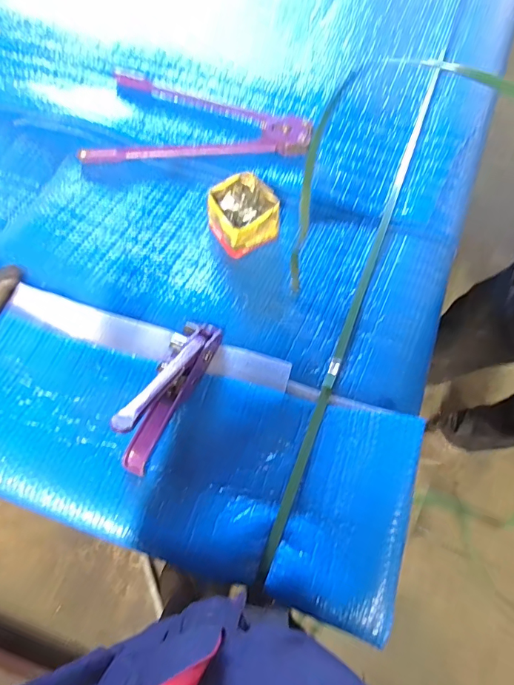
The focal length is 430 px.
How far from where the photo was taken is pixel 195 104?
952 mm

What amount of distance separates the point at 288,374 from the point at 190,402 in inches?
6.45

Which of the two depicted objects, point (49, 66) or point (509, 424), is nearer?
point (49, 66)

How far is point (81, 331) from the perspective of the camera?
74.7 centimetres

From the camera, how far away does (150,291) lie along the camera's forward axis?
77.3 cm

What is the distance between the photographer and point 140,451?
615 mm

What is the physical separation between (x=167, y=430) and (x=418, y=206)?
638 mm

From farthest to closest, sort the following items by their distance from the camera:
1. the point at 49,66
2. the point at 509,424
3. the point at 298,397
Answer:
1. the point at 509,424
2. the point at 49,66
3. the point at 298,397

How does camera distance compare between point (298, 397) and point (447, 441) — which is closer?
point (298, 397)

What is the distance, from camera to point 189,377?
0.656 m

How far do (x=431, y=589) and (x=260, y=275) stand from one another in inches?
39.39

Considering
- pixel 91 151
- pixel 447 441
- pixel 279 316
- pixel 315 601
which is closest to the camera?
pixel 315 601

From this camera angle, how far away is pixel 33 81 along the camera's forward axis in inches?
37.79

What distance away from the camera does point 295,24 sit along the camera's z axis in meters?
1.068

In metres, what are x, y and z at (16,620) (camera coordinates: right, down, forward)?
(-0.661, 0.765, 1.176)

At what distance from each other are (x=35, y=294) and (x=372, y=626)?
739 mm

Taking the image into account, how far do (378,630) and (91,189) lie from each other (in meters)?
0.894

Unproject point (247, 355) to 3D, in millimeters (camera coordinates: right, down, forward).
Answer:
(-17, 22, 711)

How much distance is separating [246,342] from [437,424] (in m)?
0.886

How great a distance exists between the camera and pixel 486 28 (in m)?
1.096

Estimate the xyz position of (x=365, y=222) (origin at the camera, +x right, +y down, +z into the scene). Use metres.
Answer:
(0.214, -0.237, 0.843)

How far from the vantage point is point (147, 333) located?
2.365 ft
